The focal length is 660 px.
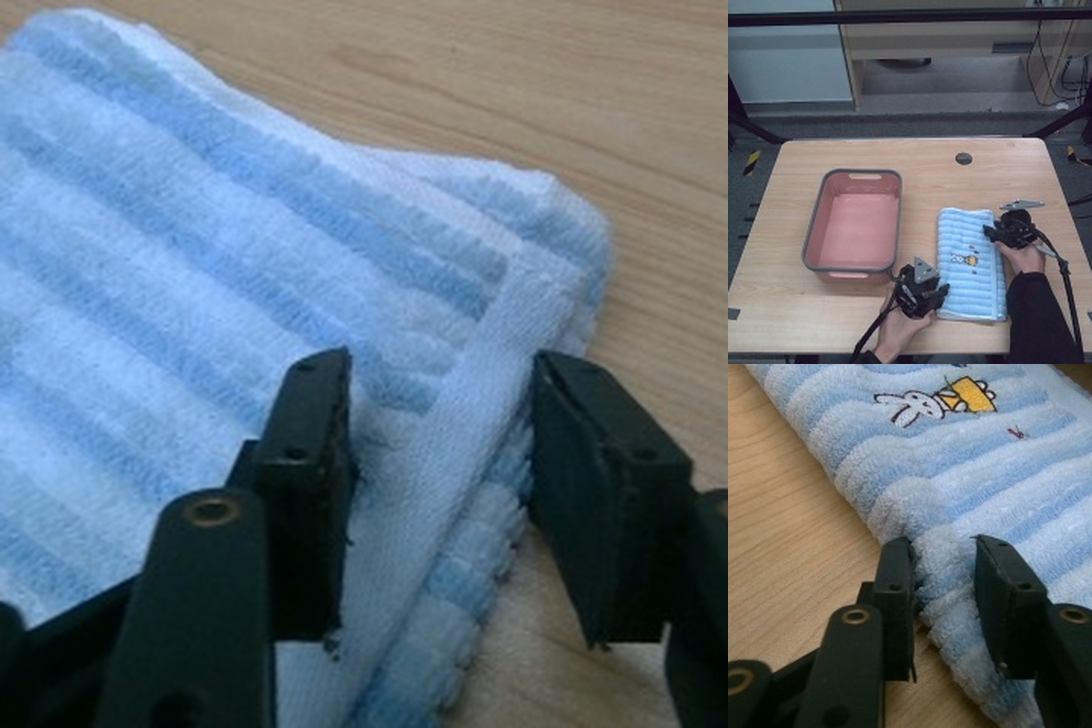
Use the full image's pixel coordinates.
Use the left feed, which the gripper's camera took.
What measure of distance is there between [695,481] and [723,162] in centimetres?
7.0

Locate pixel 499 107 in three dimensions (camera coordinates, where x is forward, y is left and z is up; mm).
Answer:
(147, -30, 58)

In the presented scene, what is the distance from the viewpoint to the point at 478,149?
142 mm

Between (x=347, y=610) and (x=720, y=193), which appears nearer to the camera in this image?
(x=347, y=610)

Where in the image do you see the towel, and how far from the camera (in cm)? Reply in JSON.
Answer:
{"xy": [49, 274], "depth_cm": 11.6}

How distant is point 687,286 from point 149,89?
0.351 ft

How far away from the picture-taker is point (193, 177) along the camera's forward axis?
0.12 meters

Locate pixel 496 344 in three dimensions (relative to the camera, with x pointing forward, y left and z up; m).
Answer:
(0.097, -0.020, 0.003)

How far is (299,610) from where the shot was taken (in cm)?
6.9

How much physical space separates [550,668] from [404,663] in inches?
0.94

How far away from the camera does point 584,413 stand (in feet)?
0.24

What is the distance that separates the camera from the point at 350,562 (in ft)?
0.29

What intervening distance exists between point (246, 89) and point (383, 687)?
13.6 centimetres

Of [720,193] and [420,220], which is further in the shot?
[720,193]

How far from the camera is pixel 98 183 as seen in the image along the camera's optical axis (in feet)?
0.40

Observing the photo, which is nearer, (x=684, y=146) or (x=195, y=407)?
(x=195, y=407)

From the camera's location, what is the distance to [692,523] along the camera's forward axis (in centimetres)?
6.5

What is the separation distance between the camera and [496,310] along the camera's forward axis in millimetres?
99
